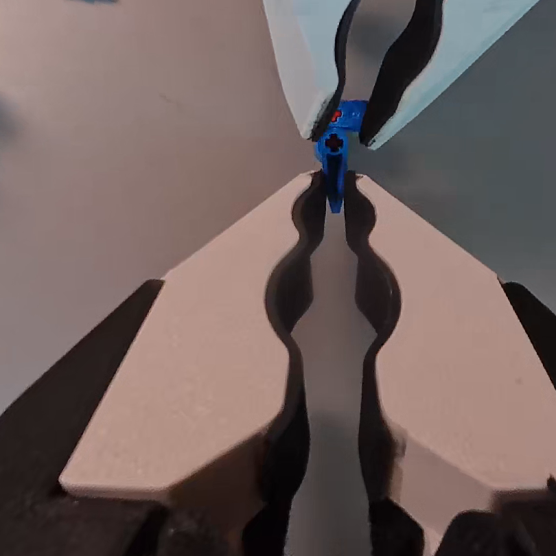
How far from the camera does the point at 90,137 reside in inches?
6.40

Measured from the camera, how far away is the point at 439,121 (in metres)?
0.17

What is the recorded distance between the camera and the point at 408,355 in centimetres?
8.1

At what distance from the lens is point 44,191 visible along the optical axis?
0.16 meters

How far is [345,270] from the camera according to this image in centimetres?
16.6

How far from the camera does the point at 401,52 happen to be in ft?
0.41

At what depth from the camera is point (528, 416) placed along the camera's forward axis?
0.07m
